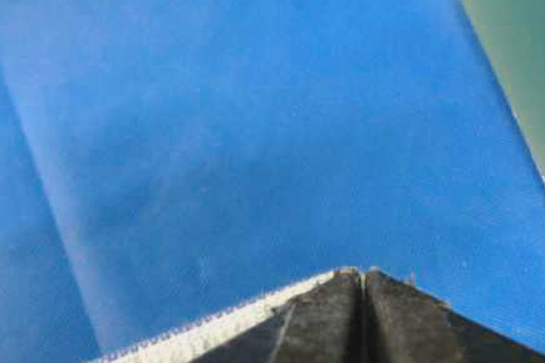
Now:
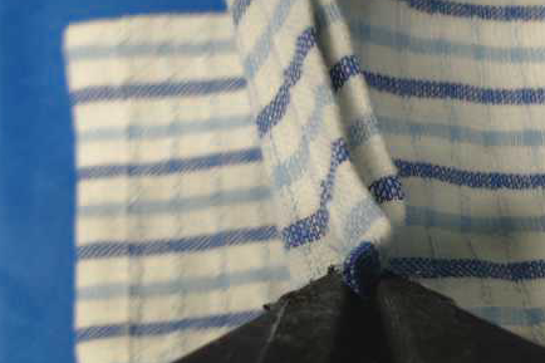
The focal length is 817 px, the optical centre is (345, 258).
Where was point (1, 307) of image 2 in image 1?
out of view
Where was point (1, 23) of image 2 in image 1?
out of view
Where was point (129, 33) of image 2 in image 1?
out of view
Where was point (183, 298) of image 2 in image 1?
out of view
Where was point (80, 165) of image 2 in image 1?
out of view
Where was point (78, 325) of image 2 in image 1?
out of view
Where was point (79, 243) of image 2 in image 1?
out of view
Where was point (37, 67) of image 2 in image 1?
out of view
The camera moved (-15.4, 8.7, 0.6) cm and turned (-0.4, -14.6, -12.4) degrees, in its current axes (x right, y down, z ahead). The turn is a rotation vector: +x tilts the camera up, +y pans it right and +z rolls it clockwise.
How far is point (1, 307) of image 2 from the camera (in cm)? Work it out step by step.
In image 1: out of view, so can't triangulate
Estimated depth ≈ 25.0 cm
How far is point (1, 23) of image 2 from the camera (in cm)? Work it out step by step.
In image 1: out of view, so can't triangulate
Estimated depth ≈ 27.8 cm
